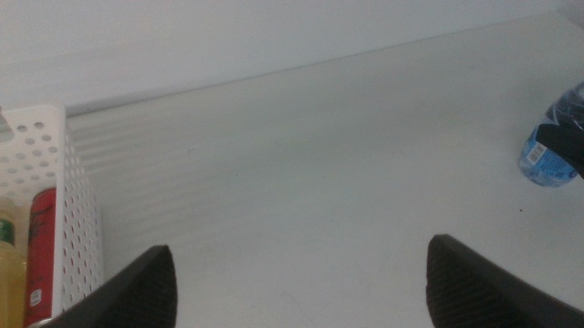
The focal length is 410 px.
Query: What forward distance along the gripper's axis separates the fingertips from the green label?
Result: 0.269m
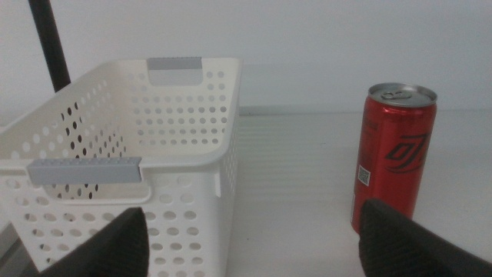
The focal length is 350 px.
Query: What forward distance along the gripper's axis separates the fingertips from the red can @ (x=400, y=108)?
Result: 0.155m
